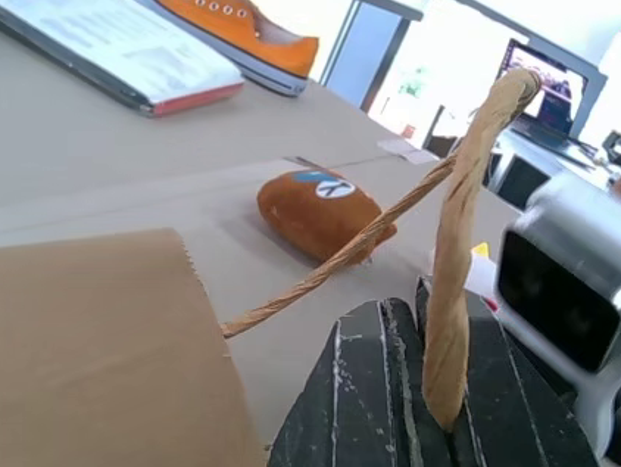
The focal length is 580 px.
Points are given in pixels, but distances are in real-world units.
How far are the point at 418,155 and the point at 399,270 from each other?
1.106 ft

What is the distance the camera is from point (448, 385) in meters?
0.063

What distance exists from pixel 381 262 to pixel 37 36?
356 mm

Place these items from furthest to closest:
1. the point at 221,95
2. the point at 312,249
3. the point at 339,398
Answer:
1. the point at 221,95
2. the point at 312,249
3. the point at 339,398

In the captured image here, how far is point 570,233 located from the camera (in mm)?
168

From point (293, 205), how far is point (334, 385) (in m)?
0.348

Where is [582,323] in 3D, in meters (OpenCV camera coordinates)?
(0.082, 0.027, 0.168)

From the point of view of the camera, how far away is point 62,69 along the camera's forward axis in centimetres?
52.8

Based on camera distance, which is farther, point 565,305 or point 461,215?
point 565,305

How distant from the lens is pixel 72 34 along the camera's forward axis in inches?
21.18

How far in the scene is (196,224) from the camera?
0.397m

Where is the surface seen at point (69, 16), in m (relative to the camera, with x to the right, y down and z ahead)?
(-0.218, -0.197, 0.557)

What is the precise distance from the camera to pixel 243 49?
0.712 m

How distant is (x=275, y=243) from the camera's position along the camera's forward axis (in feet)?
1.371

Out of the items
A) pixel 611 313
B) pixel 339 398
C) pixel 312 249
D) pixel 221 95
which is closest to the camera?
pixel 339 398

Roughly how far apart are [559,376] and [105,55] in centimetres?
48.1

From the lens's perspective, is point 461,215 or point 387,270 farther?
point 387,270

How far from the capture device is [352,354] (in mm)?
71

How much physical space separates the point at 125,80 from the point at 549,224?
1.415ft

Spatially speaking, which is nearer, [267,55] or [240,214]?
[240,214]

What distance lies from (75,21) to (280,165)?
230mm

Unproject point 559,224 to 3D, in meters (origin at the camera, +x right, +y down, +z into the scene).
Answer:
(0.075, -0.003, 0.170)

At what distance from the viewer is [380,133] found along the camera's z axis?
770mm
